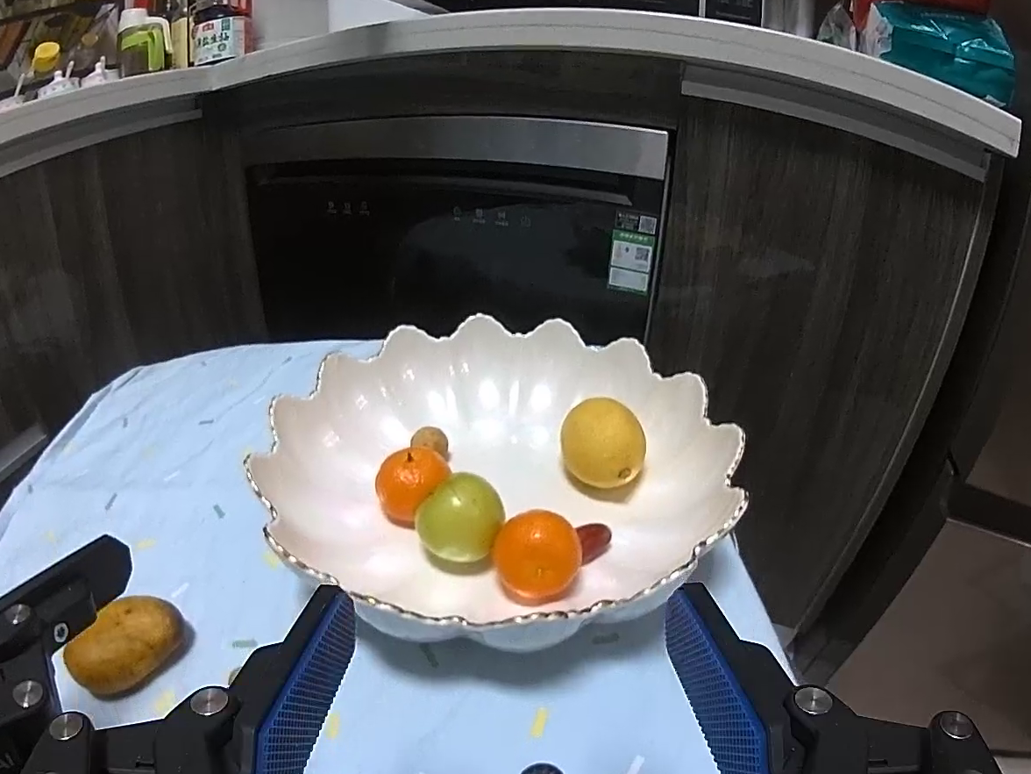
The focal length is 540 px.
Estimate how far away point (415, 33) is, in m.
0.429
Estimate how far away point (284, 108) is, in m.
0.562
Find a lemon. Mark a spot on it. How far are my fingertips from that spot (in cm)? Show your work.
Where the fingertips would meet: pixel (514, 597), depth ≈ 12.9 cm
Lemon: pixel (600, 434), depth ≈ 32.4 cm
Forward = object depth - fingertip depth = 32.4 - 12.9 = 19.5 cm
Right of the fingertips ≈ 5.4 cm
Down from the fingertips ≈ -4.4 cm
Total distance = √(forward² + right² + down²) = √(19.5² + 5.4² + (-4.4)²) = 20.7 cm
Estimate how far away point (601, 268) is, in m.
0.540
